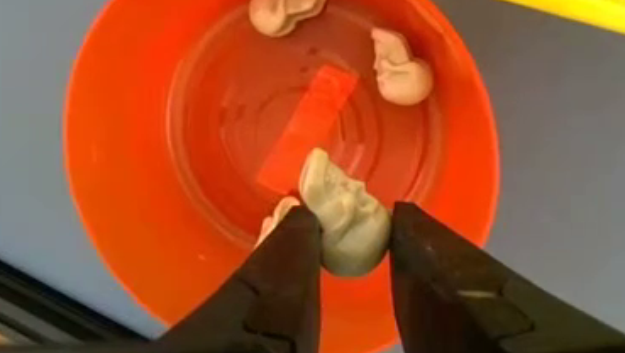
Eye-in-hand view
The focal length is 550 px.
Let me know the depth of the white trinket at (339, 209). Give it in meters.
Roughly 0.102 m
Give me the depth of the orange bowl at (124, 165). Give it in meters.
Roughly 0.170 m
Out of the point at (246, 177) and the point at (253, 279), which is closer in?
The point at (253, 279)
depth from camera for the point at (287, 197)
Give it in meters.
Roughly 0.187 m
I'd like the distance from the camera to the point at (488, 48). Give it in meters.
Roughly 0.163 m
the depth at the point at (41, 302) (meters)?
Roughly 0.229 m
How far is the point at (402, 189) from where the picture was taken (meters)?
Roughly 0.177 m
